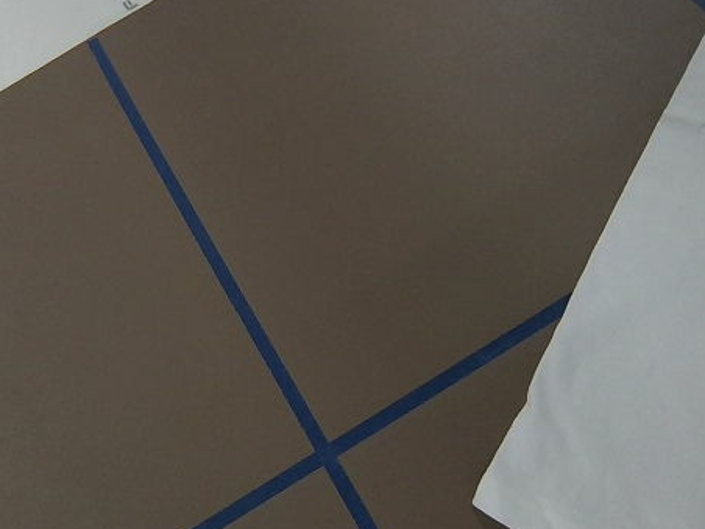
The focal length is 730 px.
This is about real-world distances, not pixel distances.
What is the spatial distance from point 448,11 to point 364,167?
0.147 metres

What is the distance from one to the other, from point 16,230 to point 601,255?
429 mm

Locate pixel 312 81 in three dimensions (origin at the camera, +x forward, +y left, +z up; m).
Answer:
(0.562, 0.031, 0.142)

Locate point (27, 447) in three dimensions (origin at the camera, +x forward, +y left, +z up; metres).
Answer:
(0.488, 0.225, -0.126)

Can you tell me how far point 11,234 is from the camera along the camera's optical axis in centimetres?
54.7

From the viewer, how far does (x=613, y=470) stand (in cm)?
44.5

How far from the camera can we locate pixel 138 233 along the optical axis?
535mm

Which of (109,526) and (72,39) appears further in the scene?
(72,39)

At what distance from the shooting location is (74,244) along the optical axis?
538 millimetres

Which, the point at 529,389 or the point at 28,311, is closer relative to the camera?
the point at 529,389

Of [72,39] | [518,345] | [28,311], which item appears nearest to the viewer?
[518,345]

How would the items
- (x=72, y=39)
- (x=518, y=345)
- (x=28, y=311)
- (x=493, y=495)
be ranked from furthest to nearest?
1. (x=72, y=39)
2. (x=28, y=311)
3. (x=518, y=345)
4. (x=493, y=495)

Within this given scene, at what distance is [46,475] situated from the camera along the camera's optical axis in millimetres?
480

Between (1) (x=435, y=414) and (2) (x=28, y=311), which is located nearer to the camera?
(1) (x=435, y=414)

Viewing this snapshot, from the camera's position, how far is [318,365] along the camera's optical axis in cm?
48.6

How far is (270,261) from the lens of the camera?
515mm

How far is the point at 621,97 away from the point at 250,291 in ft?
0.972

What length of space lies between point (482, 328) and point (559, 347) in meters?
0.048

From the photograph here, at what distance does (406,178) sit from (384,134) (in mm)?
40

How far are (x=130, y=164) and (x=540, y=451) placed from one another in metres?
0.361

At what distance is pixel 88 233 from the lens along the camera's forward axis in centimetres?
54.0

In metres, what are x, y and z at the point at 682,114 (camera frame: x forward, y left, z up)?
(0.517, -0.227, 0.103)

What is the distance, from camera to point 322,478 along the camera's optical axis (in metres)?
0.461
